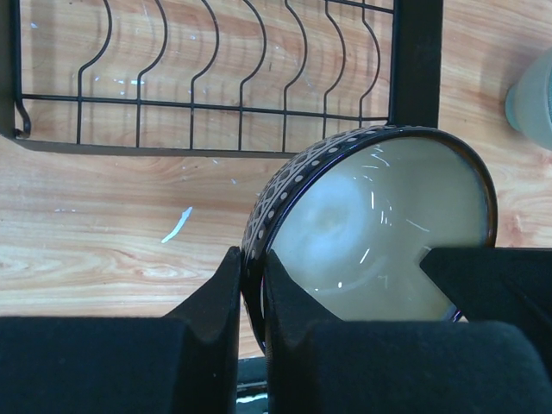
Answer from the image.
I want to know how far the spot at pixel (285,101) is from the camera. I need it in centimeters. It's roughly 30.4 centimeters from the lens.
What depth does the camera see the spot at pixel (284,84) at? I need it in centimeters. About 30.4 centimeters from the camera.
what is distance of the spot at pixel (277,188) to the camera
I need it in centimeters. The spot at pixel (277,188) sits about 13.3 centimeters away.
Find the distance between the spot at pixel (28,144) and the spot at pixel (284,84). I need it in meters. Around 0.190 meters.
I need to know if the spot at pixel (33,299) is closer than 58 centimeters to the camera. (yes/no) Yes.
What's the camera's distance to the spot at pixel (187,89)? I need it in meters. Maybe 0.272 meters.
